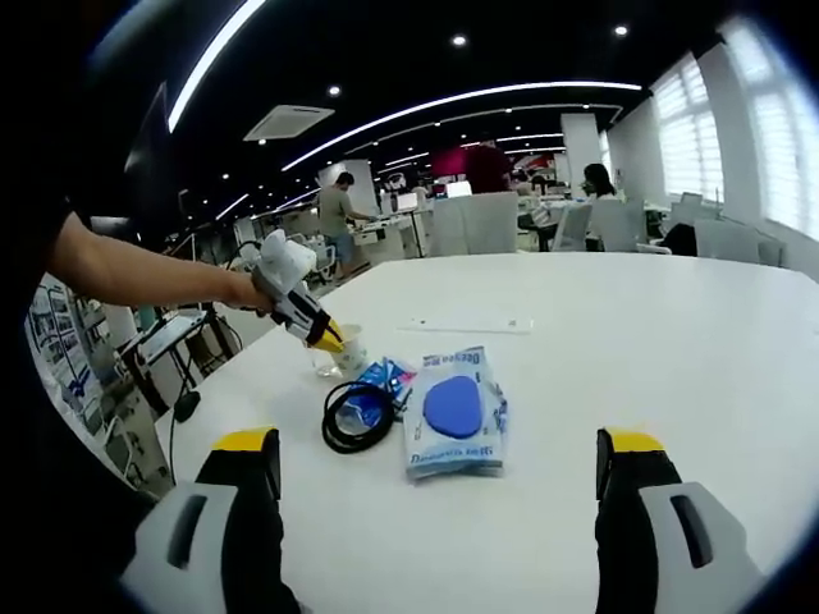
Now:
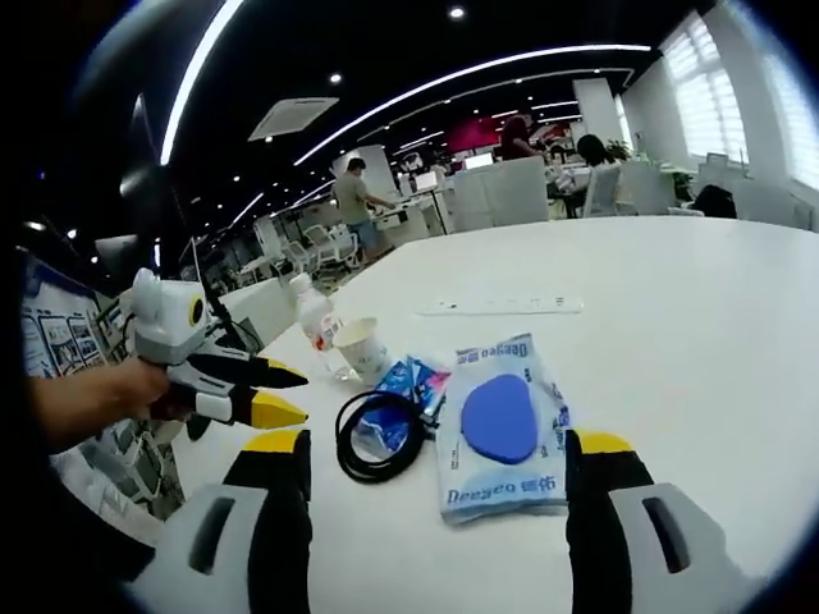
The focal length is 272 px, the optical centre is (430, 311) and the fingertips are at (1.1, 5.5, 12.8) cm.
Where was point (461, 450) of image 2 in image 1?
[422, 427]
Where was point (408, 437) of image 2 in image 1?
[381, 418]
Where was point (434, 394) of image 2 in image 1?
[403, 387]
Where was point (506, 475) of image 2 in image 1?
[456, 445]
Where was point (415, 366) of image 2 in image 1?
[389, 365]
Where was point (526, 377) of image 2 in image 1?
[476, 379]
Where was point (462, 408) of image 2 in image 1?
[425, 398]
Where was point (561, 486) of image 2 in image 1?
[496, 453]
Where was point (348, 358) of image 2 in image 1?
[334, 356]
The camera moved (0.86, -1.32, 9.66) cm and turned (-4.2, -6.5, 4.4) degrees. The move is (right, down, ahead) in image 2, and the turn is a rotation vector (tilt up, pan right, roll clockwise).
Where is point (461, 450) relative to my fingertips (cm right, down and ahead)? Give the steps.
In image 1: (422, 427)
Lens distortion: too large to triangulate
Estimated depth ~ 24.9 cm
Right of the camera ~ 3.1 cm
Down from the camera ~ 14.2 cm
Offset = (right, down, depth) - fingertips = (3.1, 14.2, 24.9) - (1.1, 5.5, 12.8) = (2.0, 8.7, 12.1) cm
Between the fingers? no
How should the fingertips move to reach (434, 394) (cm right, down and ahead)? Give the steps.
In image 1: (403, 387)
Lens distortion: small
With the camera's turn undone = (403, 387) rotated by (4.2, 6.5, -4.4) degrees = (439, 366)
Disparity in y = 366 - 394 = -28 px
Pixels from centre = 366 - 311 = 55 px
Depth = (focal length * move down - pixels from centre * move ahead) / disparity = (272 * (-1.32) - 55 * 9.66) / (-28) = (-359.04 - 531.3) / (-28) = -890.34 / (-28) = 31.8 cm
Right of the camera ~ 0.5 cm
Down from the camera ~ 10.0 cm
Offset = (right, down, depth) - fingertips = (0.5, 10.0, 31.8) - (1.1, 5.5, 12.8) = (-0.6, 4.5, 19.0) cm
Between the fingers? no
